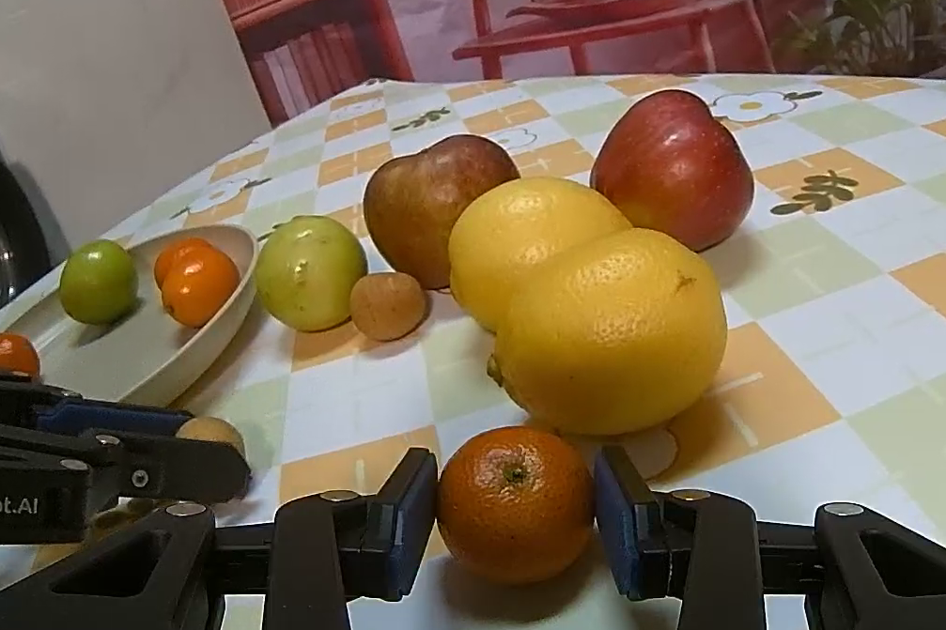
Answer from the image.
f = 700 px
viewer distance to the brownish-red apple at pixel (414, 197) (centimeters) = 26.4
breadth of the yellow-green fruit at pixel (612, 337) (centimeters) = 6.6
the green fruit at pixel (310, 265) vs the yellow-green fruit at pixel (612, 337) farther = green fruit
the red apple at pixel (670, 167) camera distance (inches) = 9.3
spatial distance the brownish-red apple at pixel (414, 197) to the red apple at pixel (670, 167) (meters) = 0.096
